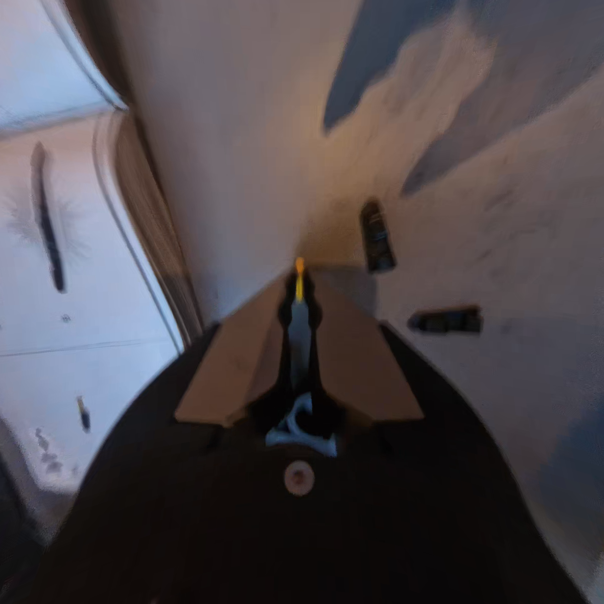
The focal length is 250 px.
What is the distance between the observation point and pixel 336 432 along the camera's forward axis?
0.07 metres

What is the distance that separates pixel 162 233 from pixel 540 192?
199 mm

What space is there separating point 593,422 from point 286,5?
29.1cm

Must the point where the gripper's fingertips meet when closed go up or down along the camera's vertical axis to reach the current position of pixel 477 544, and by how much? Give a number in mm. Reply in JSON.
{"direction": "down", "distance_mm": 55}

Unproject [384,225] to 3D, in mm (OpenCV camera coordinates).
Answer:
(45, -41, 136)

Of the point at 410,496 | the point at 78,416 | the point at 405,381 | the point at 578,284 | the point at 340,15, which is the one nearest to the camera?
the point at 410,496

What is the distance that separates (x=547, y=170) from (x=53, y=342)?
0.29 m

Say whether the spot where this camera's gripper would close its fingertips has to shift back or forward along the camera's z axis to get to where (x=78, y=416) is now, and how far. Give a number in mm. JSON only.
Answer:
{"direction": "forward", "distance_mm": 40}

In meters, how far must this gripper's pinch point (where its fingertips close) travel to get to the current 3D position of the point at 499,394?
0.15

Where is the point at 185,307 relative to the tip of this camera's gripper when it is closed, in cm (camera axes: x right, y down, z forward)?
(-7.1, 1.8, 0.3)

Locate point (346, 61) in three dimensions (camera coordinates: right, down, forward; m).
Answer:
(0.021, -0.114, 0.120)

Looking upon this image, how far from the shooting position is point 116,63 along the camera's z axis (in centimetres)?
13.0

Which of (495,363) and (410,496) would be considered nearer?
(410,496)

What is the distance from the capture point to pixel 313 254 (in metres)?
0.15

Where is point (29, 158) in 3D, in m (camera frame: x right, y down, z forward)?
(-0.129, -0.068, 0.120)

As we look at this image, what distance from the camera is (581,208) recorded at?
12.7 cm

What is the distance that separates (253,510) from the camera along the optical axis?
46mm

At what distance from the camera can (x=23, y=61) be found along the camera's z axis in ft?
0.36

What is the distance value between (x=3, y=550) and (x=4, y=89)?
37.3cm

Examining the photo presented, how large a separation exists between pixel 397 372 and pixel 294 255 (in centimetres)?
9.4

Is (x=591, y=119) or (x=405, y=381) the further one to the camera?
(x=591, y=119)

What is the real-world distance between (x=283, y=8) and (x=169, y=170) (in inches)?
3.68

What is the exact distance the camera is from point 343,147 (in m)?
0.13

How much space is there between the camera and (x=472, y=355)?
6.19 inches

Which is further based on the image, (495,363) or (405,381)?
(495,363)

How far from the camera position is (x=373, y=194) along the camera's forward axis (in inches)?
5.35

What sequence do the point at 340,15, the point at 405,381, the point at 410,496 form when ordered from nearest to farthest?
the point at 410,496 → the point at 405,381 → the point at 340,15
